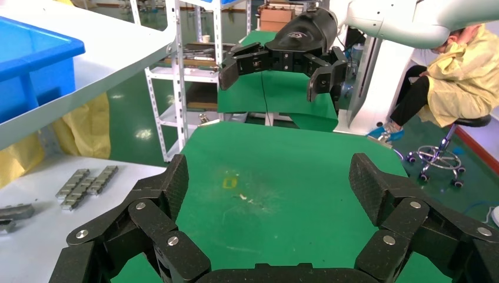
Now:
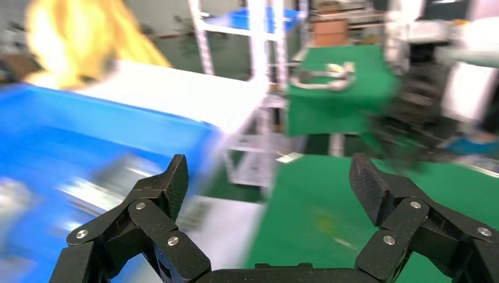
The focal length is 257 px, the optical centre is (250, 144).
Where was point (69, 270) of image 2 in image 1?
on the gripper
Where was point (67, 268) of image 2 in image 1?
on the gripper
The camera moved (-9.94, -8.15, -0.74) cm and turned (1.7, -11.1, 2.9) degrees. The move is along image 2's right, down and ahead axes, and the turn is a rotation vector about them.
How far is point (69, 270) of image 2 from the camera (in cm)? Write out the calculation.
Match in image 1: it moves with the camera, so can't triangulate
Depth by eye ≈ 7.8 cm
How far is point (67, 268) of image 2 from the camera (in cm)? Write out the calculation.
Match in image 1: it moves with the camera, so can't triangulate
Depth by eye ≈ 7.8 cm
